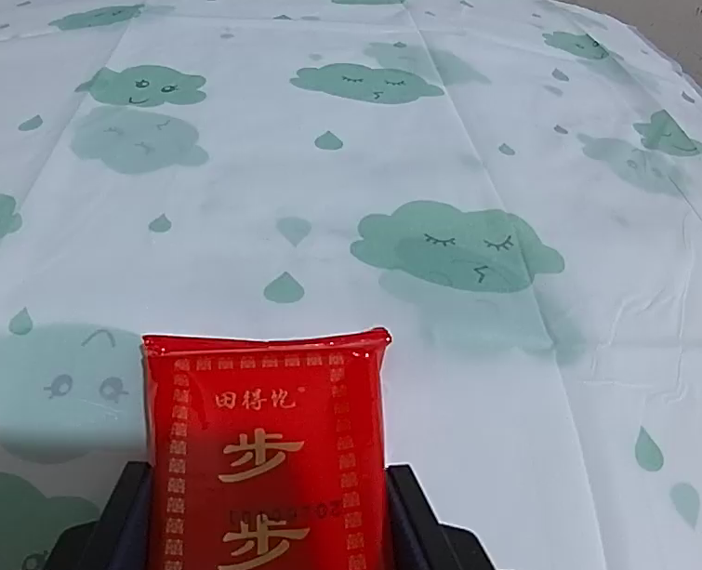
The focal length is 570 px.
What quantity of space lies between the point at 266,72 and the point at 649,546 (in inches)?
10.04

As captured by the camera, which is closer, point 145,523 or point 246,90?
point 145,523

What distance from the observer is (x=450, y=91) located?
10.91 inches

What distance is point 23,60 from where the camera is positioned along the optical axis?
27.2cm

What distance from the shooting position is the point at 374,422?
0.393 feet

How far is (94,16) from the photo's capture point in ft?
1.050

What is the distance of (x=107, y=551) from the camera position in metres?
0.075

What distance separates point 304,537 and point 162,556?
1.07 inches

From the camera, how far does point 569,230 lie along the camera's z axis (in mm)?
208

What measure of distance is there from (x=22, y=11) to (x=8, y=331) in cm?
31.7

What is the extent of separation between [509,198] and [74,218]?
16.1cm

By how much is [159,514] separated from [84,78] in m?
0.237

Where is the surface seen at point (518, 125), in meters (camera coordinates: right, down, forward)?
(0.082, -0.077, 0.261)

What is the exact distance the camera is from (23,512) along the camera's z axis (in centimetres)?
10.9

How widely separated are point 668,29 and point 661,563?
1.358 meters

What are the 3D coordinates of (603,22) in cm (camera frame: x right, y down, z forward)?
(23.1, -23.2, 43.6)

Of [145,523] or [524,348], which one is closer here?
[145,523]

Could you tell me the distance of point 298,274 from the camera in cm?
17.3

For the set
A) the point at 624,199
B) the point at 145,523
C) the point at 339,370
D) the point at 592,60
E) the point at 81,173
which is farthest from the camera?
the point at 592,60

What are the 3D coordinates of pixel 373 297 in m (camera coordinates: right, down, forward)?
(0.007, 0.004, 0.171)

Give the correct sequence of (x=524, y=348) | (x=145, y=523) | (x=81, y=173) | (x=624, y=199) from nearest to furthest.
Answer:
1. (x=145, y=523)
2. (x=524, y=348)
3. (x=81, y=173)
4. (x=624, y=199)

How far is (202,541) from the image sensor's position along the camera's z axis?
0.097m
